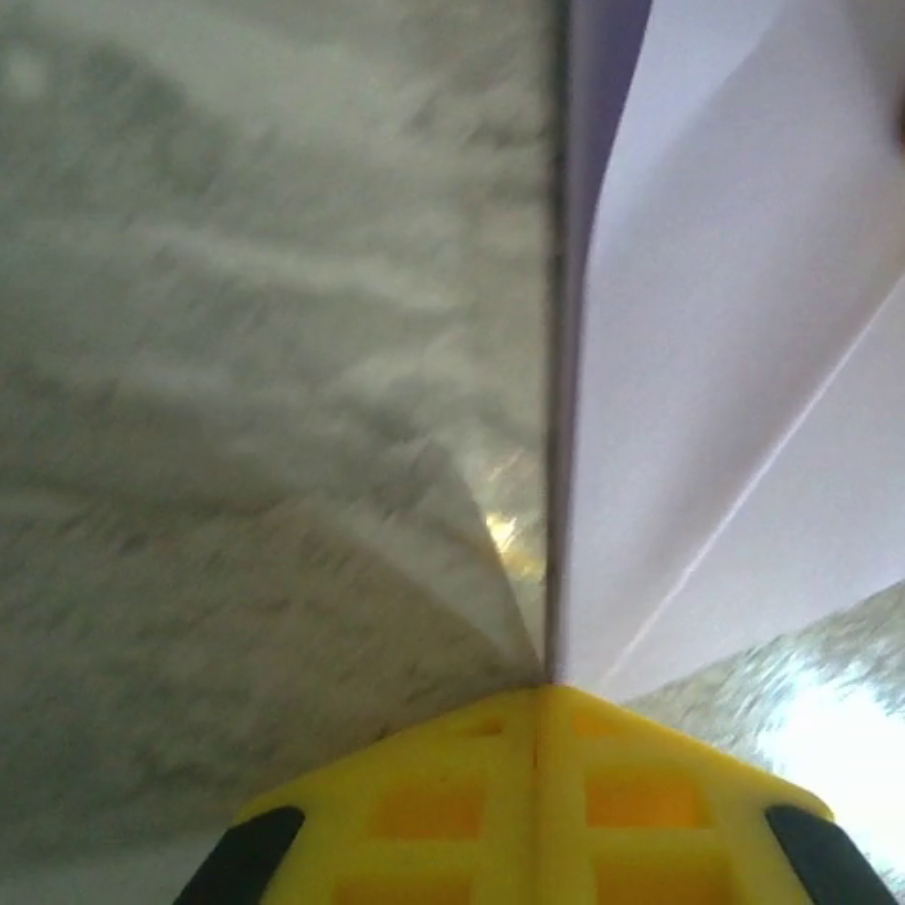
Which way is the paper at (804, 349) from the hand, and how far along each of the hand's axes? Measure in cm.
3.4 centimeters right, 4.3 centimeters up, 2.1 centimeters forward
